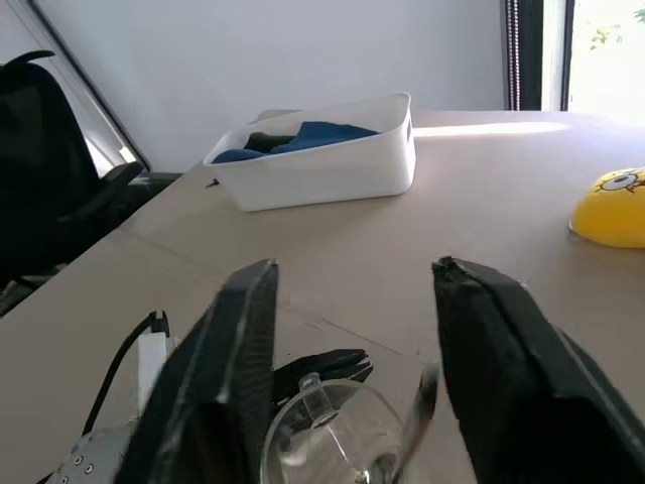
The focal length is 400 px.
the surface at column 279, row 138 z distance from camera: 56 centimeters
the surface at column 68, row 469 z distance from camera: 21 centimeters
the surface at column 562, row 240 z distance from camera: 33 centimeters
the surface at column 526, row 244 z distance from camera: 35 centimeters
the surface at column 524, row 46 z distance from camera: 65 centimeters
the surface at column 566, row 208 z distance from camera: 36 centimeters
